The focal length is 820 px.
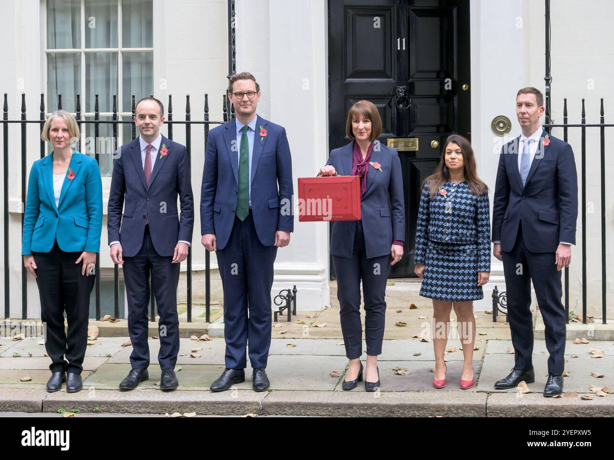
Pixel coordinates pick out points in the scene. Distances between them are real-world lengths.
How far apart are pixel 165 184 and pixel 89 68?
3.98m

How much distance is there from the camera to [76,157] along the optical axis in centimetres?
596

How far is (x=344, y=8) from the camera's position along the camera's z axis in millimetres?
8539

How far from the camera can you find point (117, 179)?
19.5 feet

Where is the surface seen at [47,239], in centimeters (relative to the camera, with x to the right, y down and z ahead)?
(-185, 7, 581)

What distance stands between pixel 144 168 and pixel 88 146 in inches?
136

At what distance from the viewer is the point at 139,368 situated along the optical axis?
19.5 ft

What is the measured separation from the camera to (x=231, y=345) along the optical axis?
5.88 m

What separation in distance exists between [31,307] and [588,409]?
6561 millimetres

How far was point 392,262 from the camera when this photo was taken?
5719 millimetres

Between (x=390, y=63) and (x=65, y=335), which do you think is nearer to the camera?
(x=65, y=335)

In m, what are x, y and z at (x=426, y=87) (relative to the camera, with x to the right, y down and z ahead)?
(1.26, -1.50, 8.61)

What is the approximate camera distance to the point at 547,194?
556cm

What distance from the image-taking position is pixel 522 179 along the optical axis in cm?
565

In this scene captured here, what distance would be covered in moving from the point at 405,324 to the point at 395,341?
541 millimetres

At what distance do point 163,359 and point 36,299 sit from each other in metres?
4.07

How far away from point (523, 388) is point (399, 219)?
143cm

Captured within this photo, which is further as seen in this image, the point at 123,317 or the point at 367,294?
the point at 123,317

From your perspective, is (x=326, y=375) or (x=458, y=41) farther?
(x=458, y=41)

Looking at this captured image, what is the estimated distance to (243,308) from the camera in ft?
19.3

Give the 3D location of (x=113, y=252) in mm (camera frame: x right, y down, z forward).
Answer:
(-1381, 161, 5815)
